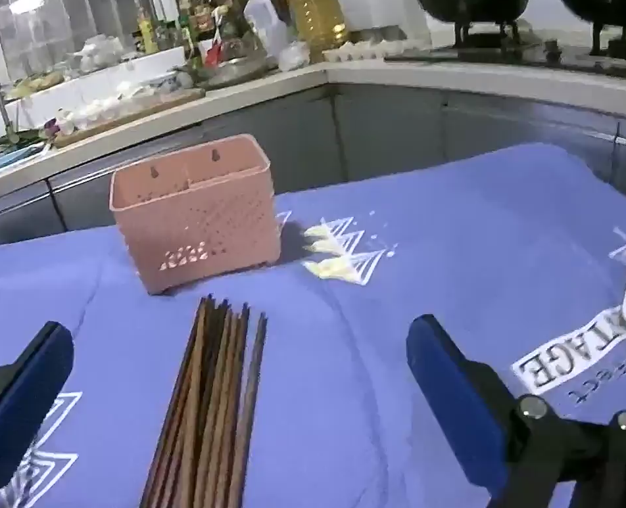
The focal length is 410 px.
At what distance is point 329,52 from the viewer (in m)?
1.095

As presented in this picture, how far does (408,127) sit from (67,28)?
1.313 metres

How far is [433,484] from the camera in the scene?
20.9 cm

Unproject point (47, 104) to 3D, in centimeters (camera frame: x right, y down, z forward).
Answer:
(-86.1, -48.5, 105.5)

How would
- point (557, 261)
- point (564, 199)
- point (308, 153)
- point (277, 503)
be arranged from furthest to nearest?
point (308, 153) > point (564, 199) > point (557, 261) > point (277, 503)

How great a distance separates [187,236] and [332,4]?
42.64 inches

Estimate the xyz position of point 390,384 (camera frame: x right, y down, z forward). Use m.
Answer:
(0.058, 0.094, 0.280)

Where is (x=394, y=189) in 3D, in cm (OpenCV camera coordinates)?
(11.7, -8.8, 56.0)

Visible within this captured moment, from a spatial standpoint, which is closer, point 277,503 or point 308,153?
point 277,503

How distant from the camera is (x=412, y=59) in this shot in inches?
33.14

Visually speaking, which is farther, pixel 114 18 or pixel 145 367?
pixel 114 18

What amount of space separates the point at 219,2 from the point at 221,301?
1305mm

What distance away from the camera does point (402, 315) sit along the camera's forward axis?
0.340 m

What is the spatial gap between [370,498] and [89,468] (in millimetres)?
193

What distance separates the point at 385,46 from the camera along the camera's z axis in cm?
98.4

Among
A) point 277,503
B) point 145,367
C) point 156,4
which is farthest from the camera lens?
point 156,4

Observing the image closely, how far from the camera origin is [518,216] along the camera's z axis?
43.7cm

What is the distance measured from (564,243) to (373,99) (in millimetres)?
665

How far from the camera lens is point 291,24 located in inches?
46.16

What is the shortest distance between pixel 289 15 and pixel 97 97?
2.367 ft

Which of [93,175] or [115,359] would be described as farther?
[93,175]

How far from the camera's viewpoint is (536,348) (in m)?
0.277

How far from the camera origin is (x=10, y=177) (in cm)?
67.0
